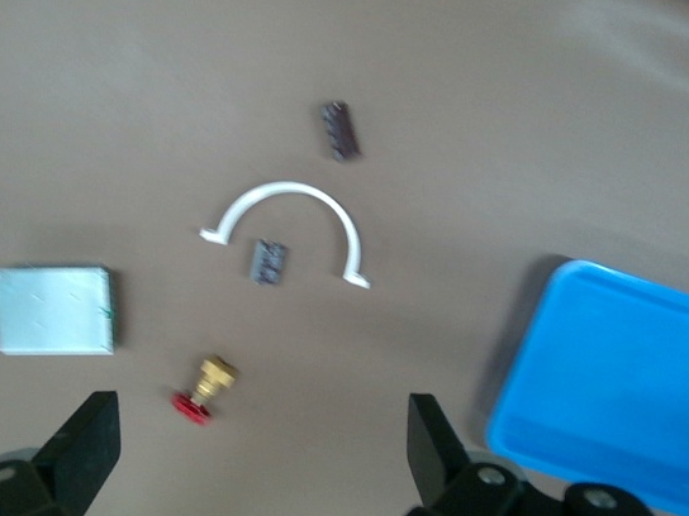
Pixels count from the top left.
Lining up the fingers on the white curved clamp means moving them 8 cm to the left and 3 cm up.
To aim the arm at the dark electrolytic capacitor at pixel (336,111), jog it 6 cm to the right and 16 cm up.
To be level with the white curved clamp, the gripper must still advance 40 cm.
